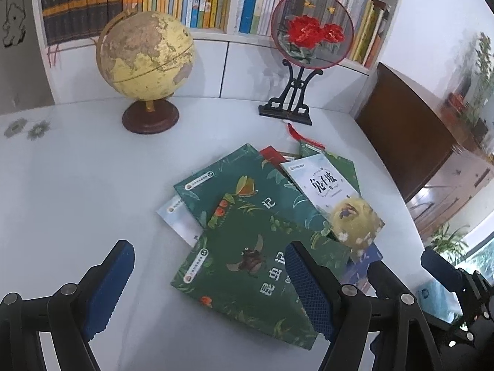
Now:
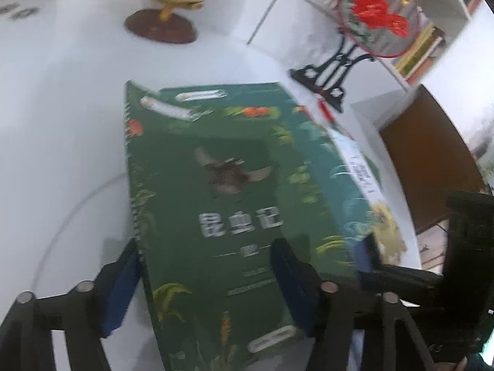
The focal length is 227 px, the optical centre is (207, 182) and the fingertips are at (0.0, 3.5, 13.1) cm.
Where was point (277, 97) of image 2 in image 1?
[248, 159]
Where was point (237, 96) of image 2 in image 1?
[220, 171]
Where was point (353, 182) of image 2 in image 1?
[310, 203]
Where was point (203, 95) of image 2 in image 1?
[199, 181]
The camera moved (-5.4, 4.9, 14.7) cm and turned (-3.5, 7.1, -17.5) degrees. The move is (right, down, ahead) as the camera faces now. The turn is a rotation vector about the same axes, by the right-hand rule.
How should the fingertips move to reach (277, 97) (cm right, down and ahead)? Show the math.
In image 1: (248, 159)
Lens distortion: too large to triangulate
Depth by eye ~ 24.9 cm
Right of the camera ~ 8.4 cm
Down from the camera ~ -10.2 cm
From the fingertips = (right, down, depth) - fingertips = (8.4, -10.2, 24.9) - (0.0, 3.5, 13.1) = (8.4, -13.7, 11.8) cm
Between the fingers? no
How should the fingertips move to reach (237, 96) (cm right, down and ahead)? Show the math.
In image 1: (220, 171)
Lens distortion: small
Without the rotation = (220, 171) rotated by (3.5, -7.1, 17.5) degrees = (197, 157)
Shift in y = 157 - 96 = 61 px
Pixels from centre = 157 - 182 = -25 px
Depth = (focal length * move down - pixels from centre * move ahead) / shift = (227 * 4.9 - (-25) * 14.7) / 61 = (1112.3 - (-367.5)) / 61 = 1479.8 / 61 = 24.3 cm
Right of the camera ~ 3.4 cm
Down from the camera ~ -9.8 cm
From the fingertips = (right, down, depth) - fingertips = (3.4, -9.8, 24.3) - (0.0, 3.5, 13.1) = (3.4, -13.3, 11.2) cm
Between the fingers? no
